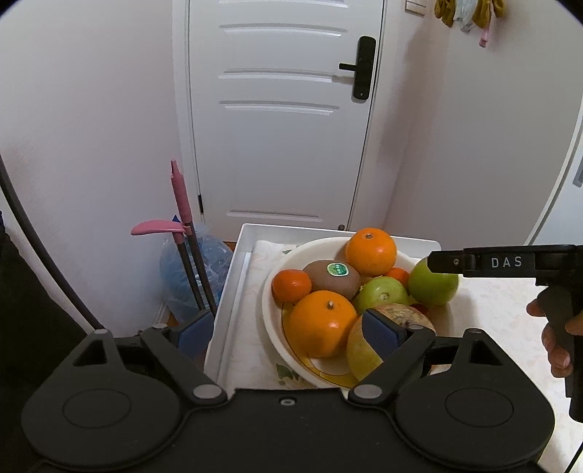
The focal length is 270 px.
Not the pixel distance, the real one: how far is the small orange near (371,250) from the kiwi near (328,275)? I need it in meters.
0.052

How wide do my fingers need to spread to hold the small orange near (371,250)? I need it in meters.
0.053

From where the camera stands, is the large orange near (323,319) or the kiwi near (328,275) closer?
large orange

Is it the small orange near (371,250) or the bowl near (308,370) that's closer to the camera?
bowl

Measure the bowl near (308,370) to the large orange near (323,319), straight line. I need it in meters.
0.047

